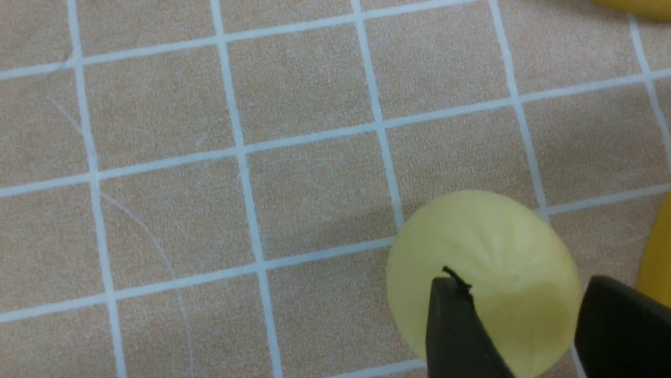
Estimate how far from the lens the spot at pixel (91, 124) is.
It's about 6.3 in away.

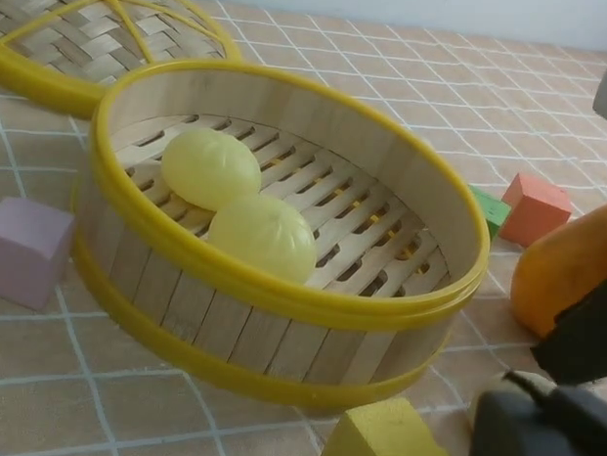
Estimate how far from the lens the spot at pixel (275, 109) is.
It's about 22.2 in away.

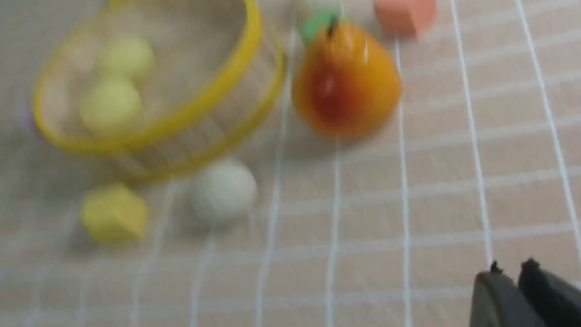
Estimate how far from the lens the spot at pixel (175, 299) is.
It's about 16.7 in away.

